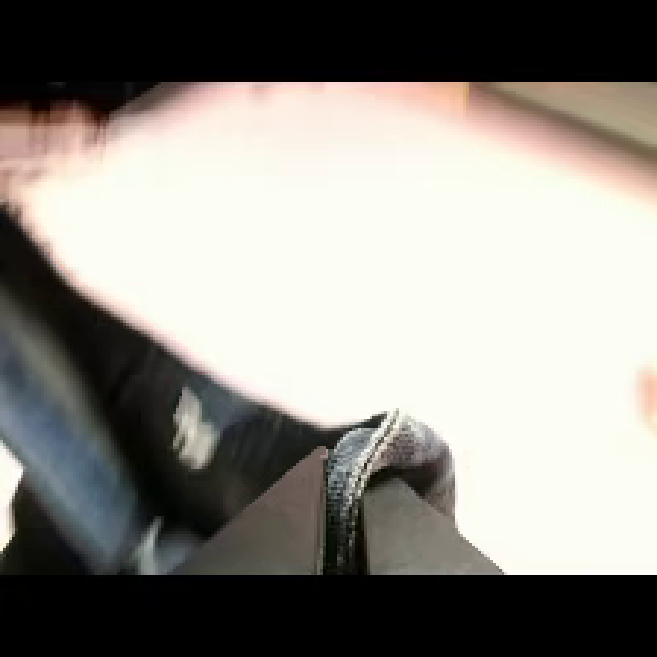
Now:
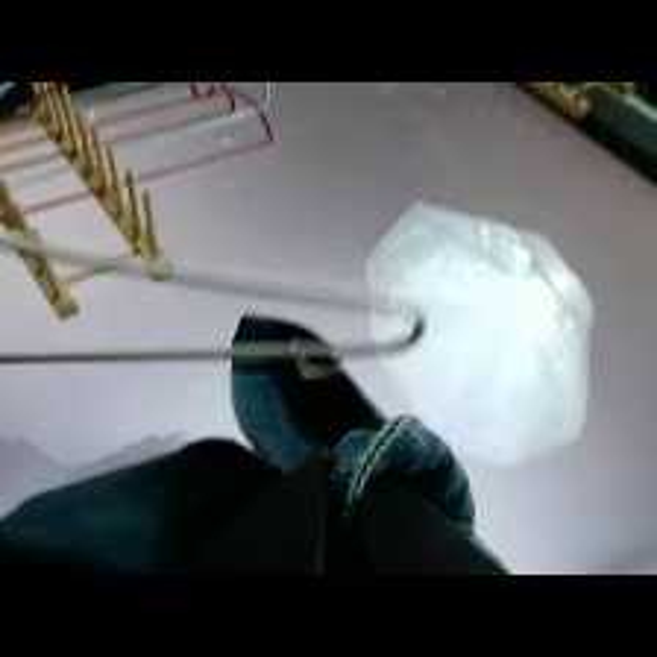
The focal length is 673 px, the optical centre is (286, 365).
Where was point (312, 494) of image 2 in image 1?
on the gripper
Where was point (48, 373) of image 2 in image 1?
out of view
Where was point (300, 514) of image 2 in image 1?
on the gripper
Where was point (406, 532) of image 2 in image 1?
on the gripper
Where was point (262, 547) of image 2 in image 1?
on the gripper
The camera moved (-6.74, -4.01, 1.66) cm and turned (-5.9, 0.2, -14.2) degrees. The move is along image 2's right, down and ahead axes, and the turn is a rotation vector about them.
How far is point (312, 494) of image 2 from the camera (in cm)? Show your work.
In image 1: it moves with the camera, so can't triangulate
Depth by eye ≈ 13.2 cm
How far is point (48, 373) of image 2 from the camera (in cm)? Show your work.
In image 1: out of view, so can't triangulate
Depth by eye ≈ 55.6 cm
